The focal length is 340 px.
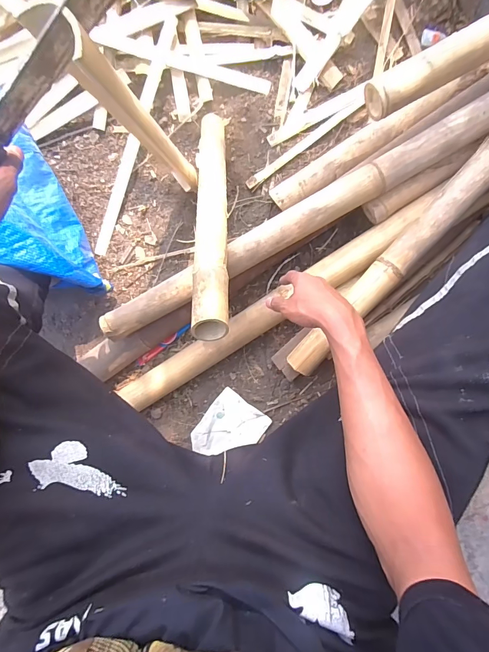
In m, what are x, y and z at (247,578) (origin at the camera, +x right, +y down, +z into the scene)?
(0.003, 0.253, 0.341)

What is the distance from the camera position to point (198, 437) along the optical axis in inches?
29.54

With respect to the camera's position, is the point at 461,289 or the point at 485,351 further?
the point at 461,289

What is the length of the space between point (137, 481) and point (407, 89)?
0.694 metres

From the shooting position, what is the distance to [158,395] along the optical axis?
2.356ft

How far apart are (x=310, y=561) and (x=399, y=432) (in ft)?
0.542

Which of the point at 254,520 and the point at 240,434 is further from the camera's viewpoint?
the point at 240,434

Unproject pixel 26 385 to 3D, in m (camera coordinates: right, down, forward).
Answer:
(-0.248, 0.068, 0.387)

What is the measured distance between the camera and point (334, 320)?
39.8 centimetres

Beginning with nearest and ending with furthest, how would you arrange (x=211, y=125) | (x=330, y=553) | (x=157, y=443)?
(x=330, y=553), (x=157, y=443), (x=211, y=125)

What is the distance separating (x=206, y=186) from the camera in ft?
2.131

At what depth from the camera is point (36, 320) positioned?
559 millimetres

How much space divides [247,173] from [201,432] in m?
0.588

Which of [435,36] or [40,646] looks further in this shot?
[435,36]

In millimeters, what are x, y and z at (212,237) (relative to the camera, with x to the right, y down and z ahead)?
(-54, -152, 583)

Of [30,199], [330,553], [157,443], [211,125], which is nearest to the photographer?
[330,553]

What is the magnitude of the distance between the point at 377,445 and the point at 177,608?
0.234 meters

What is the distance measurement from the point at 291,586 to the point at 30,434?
0.314 meters

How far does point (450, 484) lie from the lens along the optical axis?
0.360 meters

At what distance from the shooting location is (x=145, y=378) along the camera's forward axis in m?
0.724

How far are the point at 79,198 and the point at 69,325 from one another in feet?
0.960

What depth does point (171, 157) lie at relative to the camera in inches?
20.14

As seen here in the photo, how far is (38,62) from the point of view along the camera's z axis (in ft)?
1.015
